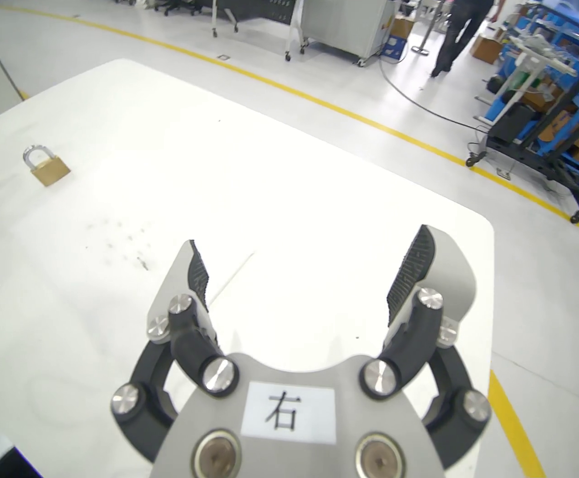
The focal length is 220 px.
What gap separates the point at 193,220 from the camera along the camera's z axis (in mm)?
318

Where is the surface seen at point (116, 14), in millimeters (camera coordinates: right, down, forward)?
(-2692, -3442, 2763)

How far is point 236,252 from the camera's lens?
0.985ft

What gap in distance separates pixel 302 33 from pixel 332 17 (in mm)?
408

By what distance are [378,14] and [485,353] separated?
3247mm

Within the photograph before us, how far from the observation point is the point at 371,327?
0.27m

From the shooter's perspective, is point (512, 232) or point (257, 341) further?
point (512, 232)

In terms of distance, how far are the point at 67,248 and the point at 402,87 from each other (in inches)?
122.47

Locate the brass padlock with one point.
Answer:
(46, 166)

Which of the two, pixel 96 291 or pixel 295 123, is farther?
pixel 295 123

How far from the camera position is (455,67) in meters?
2.98

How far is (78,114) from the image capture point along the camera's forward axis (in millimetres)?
414

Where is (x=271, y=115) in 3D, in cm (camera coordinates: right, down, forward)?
(-13.3, -102.4, 172.7)

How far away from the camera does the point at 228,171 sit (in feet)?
1.21

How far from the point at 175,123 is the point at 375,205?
42.4 cm

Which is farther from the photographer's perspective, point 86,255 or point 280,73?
point 280,73

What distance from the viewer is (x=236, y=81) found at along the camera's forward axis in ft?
6.45

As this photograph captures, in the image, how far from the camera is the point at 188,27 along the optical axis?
2613 mm
